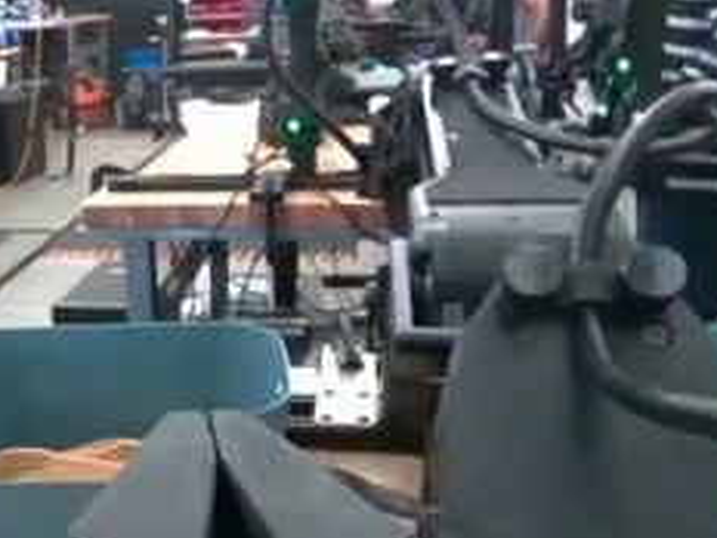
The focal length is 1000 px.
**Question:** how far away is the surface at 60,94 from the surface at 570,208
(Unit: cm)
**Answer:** 563

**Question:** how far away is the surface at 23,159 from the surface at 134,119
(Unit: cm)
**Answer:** 68

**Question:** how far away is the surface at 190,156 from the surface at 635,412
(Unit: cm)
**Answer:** 201

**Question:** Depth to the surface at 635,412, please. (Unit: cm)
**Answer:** 22

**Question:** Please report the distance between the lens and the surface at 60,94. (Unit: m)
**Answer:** 5.60

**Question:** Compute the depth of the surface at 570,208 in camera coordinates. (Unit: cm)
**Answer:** 35

